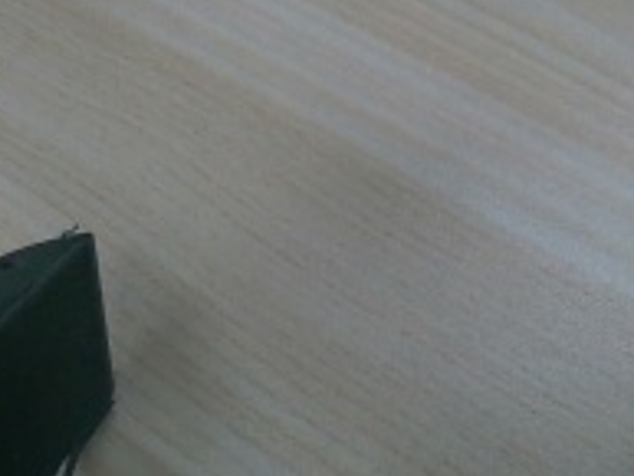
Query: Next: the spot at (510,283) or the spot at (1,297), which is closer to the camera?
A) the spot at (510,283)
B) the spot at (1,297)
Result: B
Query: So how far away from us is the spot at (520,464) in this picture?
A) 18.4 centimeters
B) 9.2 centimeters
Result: B
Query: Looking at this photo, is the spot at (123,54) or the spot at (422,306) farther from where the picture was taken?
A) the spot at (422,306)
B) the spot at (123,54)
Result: B
